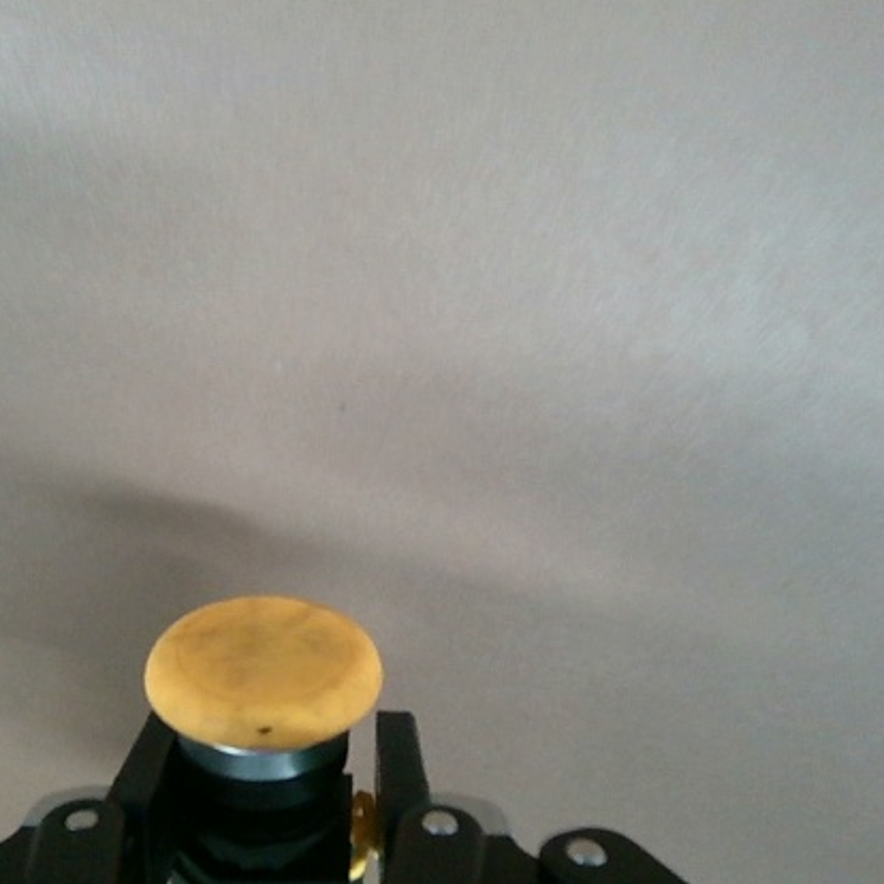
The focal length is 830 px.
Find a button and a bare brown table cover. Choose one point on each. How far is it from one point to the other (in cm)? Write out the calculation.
Button: at (261, 671), depth ≈ 13.1 cm
Bare brown table cover: at (498, 276), depth ≈ 19.2 cm
Offset across the image ≈ 9.2 cm
Depth offset = 19.2 - 13.1 = 6.1 cm
Total distance = √(offset across the image² + depth offset²) = √(9.2² + 6.1²) = 11.0 cm
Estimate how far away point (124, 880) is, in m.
0.11
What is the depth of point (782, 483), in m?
0.21
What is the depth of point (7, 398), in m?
0.20
